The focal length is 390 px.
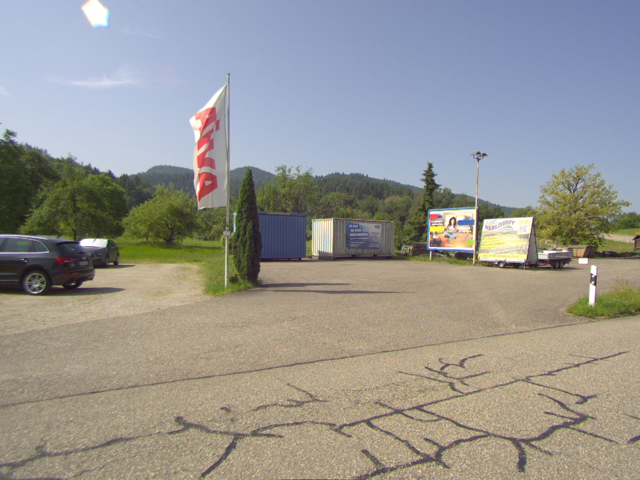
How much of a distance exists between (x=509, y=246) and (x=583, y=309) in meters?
14.3

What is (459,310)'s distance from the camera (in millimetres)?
9256

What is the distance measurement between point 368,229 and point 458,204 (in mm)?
6355

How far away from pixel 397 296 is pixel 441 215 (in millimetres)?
18146

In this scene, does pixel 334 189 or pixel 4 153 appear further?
pixel 334 189

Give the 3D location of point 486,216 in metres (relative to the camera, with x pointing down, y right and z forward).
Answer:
(-1.41, 10.42, 24.86)

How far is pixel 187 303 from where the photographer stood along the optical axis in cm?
890

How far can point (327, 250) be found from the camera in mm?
26978

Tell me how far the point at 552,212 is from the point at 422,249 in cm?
2531

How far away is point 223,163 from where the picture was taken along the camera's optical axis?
11.4 meters

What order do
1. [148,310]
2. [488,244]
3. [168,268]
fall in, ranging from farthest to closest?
[488,244] → [168,268] → [148,310]

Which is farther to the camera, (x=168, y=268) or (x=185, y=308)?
(x=168, y=268)

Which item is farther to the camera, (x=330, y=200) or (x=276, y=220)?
(x=330, y=200)

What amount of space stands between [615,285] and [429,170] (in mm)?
26582

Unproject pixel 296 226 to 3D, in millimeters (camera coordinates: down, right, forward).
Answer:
(-861, -1546, 25294)

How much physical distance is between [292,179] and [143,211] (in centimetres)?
1797

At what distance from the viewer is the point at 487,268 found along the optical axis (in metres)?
20.0

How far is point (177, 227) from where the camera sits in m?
37.0

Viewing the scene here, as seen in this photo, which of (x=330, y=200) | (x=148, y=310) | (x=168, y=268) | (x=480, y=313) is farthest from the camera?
(x=330, y=200)

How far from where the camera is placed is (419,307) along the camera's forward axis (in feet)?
30.9

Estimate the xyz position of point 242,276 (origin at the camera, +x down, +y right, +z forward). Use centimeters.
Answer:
(109, -243, 1225)

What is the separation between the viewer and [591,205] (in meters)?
45.1

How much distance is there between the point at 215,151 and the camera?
1132cm
